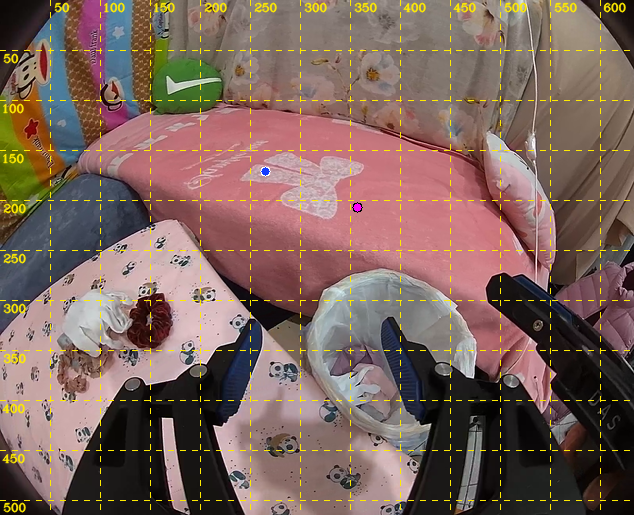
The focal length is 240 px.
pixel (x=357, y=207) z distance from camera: 45.1 cm
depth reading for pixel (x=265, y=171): 49.0 cm
